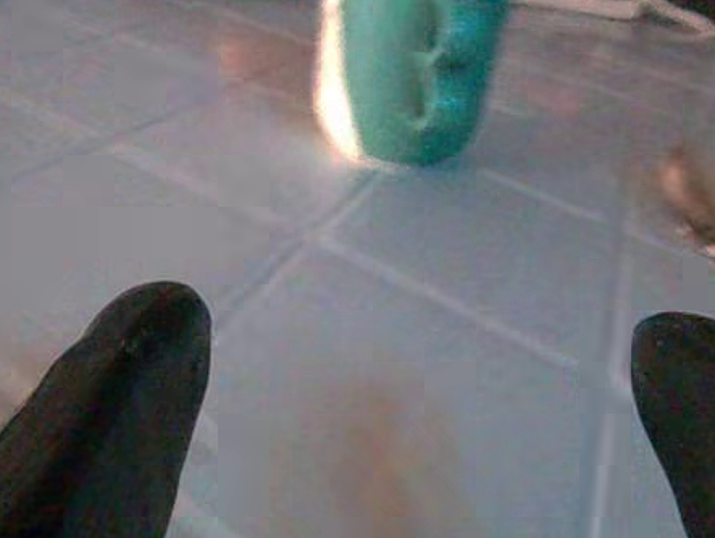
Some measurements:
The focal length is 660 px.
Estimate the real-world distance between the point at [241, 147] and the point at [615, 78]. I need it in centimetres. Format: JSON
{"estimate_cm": 33.2}
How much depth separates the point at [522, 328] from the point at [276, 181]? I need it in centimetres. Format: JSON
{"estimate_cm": 5.3}
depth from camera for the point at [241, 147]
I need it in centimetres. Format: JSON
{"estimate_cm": 28.4}
